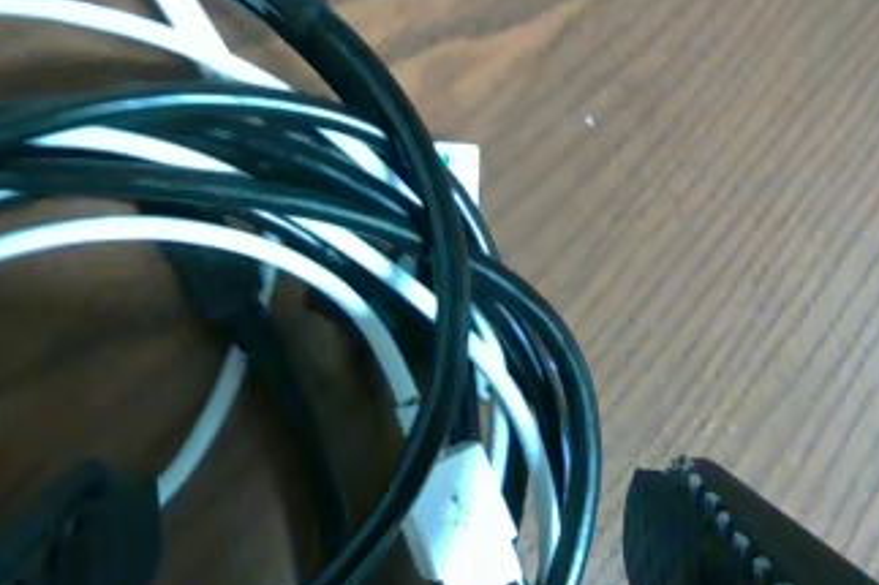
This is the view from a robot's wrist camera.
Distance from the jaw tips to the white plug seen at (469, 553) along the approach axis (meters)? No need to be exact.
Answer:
About 0.01 meters.
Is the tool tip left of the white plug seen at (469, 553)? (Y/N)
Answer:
Y
